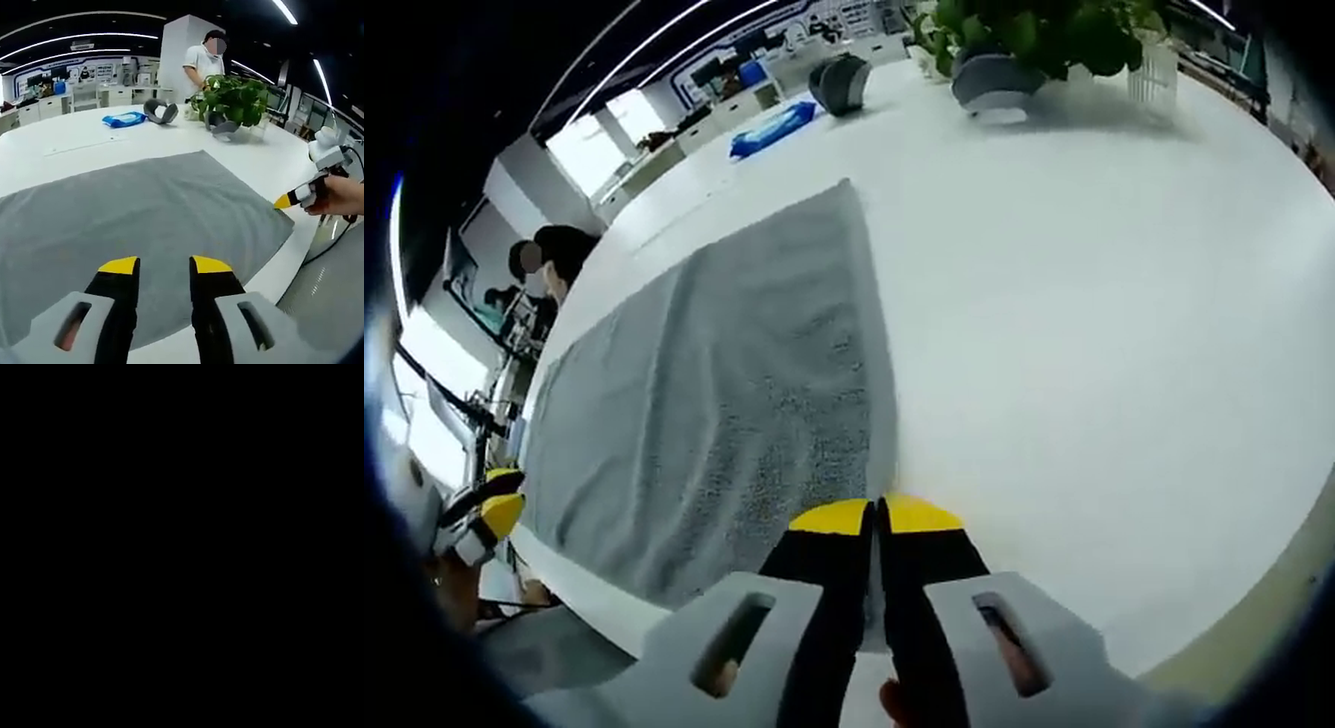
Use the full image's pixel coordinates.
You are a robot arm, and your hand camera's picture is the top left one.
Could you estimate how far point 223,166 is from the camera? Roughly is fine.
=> 44 cm.
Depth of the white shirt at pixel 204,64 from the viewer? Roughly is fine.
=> 134 cm.
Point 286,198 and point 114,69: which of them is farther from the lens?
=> Point 114,69.
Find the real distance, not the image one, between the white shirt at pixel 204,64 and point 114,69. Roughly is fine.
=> 502 cm.
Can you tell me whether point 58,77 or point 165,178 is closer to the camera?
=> Point 165,178.
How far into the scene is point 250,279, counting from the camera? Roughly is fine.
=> 18 cm.
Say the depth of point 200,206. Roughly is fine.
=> 29 cm.
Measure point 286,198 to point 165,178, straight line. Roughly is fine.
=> 26 cm.
